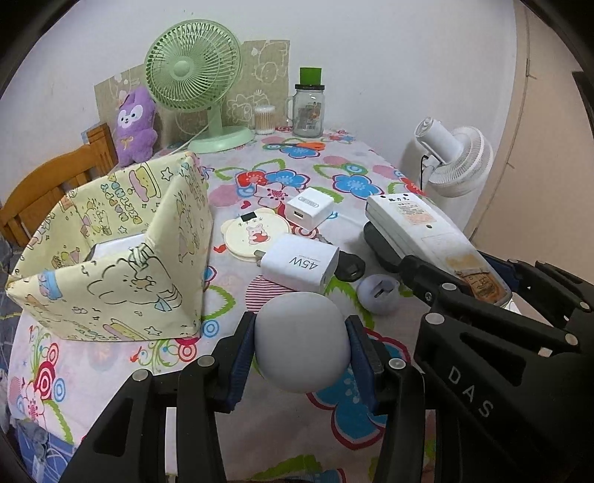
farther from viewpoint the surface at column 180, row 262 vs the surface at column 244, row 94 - The surface at column 244, row 94
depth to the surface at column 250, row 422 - 124 millimetres
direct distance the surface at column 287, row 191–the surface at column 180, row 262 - 217 millimetres
